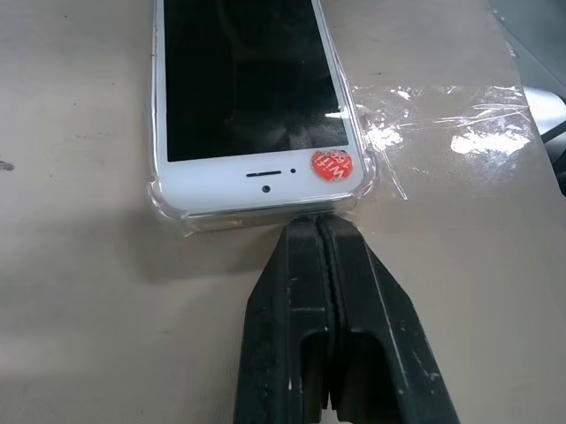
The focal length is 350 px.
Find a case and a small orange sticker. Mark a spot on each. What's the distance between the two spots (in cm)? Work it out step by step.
Case: at (163, 202), depth ~ 8.9 cm
Small orange sticker: at (332, 164), depth ~ 9.5 cm
Gap across the image ~ 4.5 cm
Depth gap = 9.5 - 8.9 = 0.6 cm
Distance = sqrt(gap across the image**2 + depth gap**2) = sqrt(4.5**2 + 0.6**2) = 4.5 cm
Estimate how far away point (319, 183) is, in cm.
9.3
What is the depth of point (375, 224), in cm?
9.9
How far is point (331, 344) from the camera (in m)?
0.061
